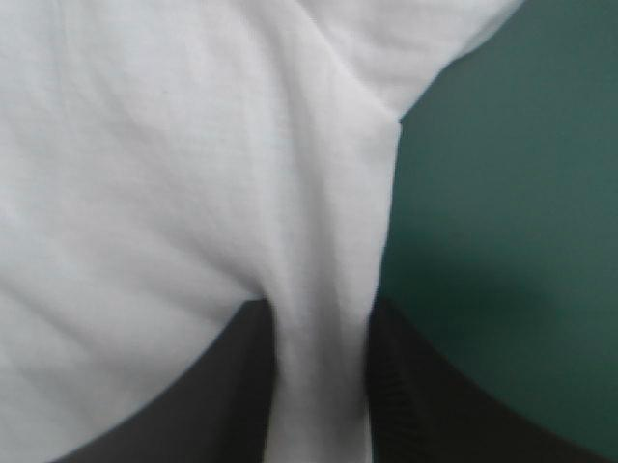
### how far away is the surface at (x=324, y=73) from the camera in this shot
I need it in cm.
10.5 centimeters

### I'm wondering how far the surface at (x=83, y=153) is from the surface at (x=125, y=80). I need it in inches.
0.8 inches

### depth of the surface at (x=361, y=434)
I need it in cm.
12.2 centimeters

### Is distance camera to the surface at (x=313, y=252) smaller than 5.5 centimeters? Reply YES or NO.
NO

